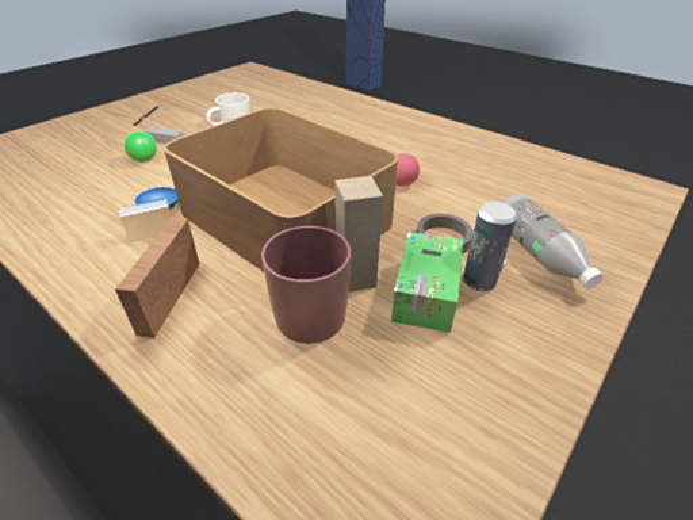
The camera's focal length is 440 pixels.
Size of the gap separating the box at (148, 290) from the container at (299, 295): 0.147 m
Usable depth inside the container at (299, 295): 0.116 m
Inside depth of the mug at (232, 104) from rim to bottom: 0.066 m
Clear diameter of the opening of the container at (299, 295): 0.107 m
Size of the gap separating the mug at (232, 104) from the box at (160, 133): 0.065 m
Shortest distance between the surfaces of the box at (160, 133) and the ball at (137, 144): 0.056 m
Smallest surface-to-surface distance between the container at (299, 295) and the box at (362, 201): 0.012 m
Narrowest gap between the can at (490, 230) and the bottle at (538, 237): 0.074 m
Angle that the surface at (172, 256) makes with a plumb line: 0 degrees
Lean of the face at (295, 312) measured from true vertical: 3 degrees
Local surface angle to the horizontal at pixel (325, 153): 90 degrees
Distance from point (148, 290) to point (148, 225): 0.229 m
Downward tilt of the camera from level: 40 degrees
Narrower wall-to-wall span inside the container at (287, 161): 0.252 m
